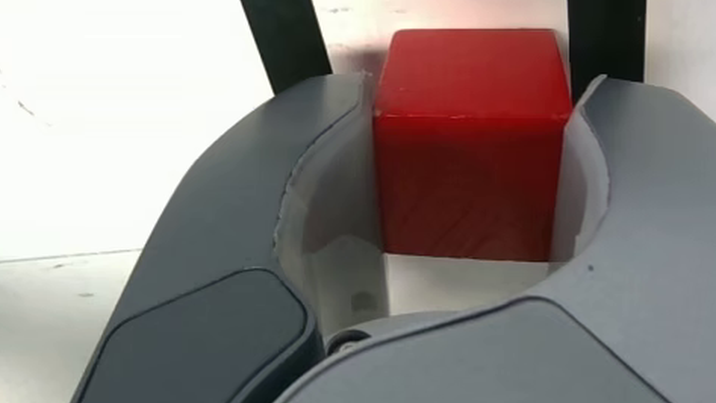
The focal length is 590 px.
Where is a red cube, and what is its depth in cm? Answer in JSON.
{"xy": [471, 112], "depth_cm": 11.4}
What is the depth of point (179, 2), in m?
0.152
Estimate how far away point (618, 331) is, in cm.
6.0
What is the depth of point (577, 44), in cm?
14.8
